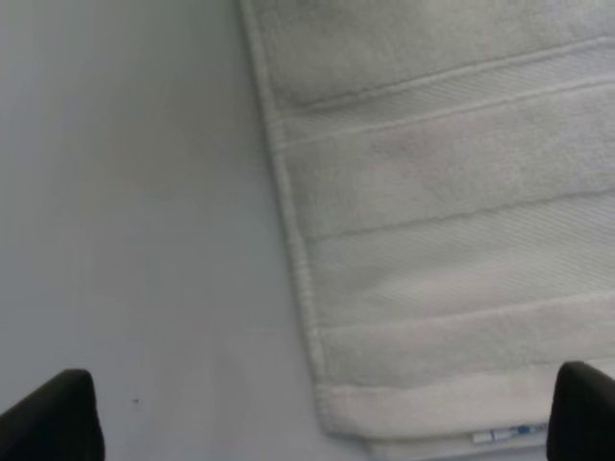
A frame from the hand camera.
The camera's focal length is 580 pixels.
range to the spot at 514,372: 7.2 inches
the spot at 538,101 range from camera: 6.6 inches
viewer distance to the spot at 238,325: 7.6 inches
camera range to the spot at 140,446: 8.1 inches
